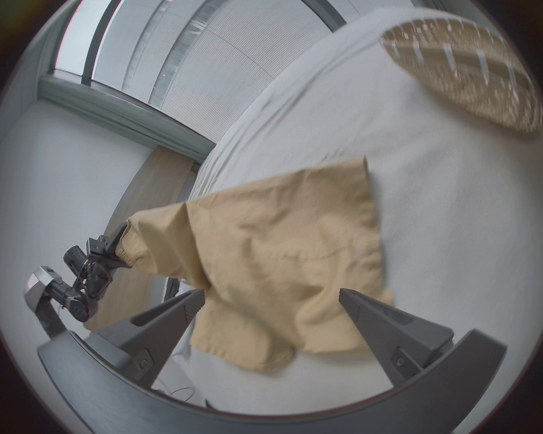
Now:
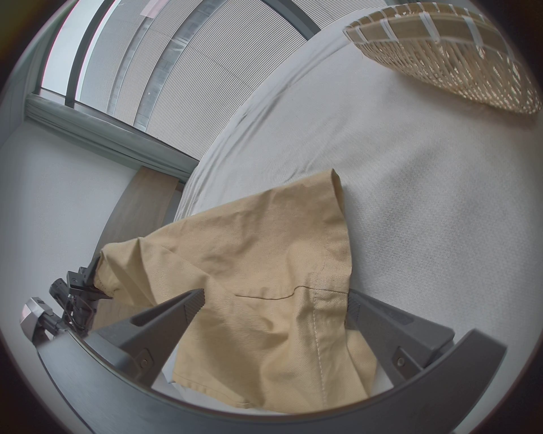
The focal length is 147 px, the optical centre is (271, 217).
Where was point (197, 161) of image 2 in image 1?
[213, 143]
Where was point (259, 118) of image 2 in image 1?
[286, 106]
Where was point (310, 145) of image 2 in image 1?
[340, 135]
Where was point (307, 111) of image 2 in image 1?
[337, 105]
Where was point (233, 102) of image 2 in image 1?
[254, 88]
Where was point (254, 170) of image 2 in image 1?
[283, 153]
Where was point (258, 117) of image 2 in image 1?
[284, 104]
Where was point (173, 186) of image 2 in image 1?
[188, 167]
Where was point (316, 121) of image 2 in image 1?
[345, 114]
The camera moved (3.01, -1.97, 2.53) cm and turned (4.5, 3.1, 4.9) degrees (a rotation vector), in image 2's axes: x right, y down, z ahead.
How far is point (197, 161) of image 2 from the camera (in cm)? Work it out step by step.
In image 1: (213, 143)
Lens distortion: too large to triangulate
Depth by eye ≈ 118.2 cm
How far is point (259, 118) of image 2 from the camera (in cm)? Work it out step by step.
In image 1: (286, 106)
Lens distortion: too large to triangulate
Depth by eye ≈ 36.8 cm
